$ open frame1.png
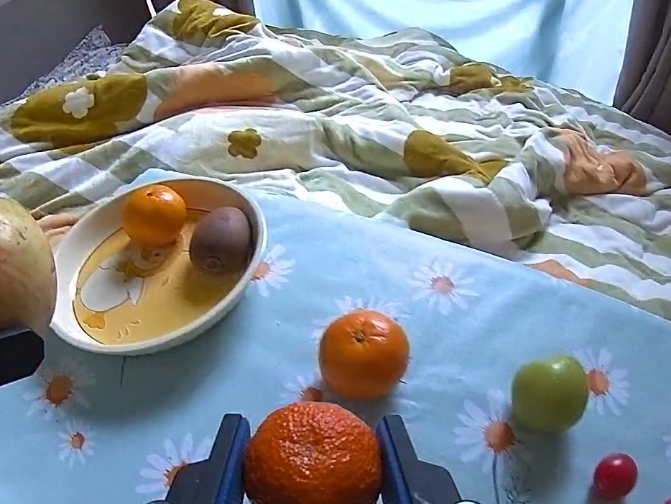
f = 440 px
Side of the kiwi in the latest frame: left.
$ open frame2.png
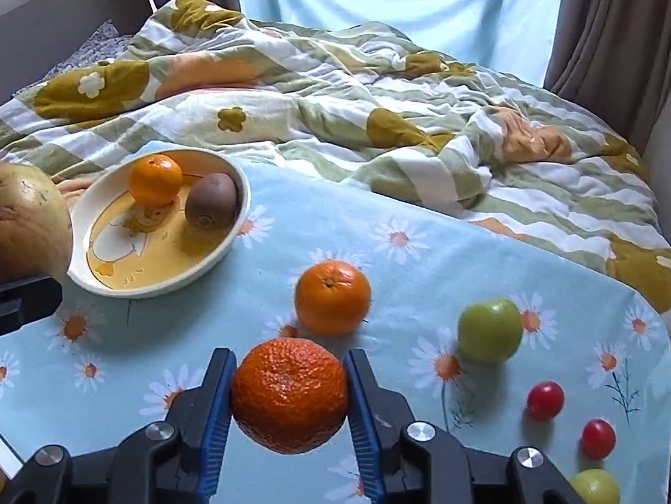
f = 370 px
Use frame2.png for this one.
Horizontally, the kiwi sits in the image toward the left.
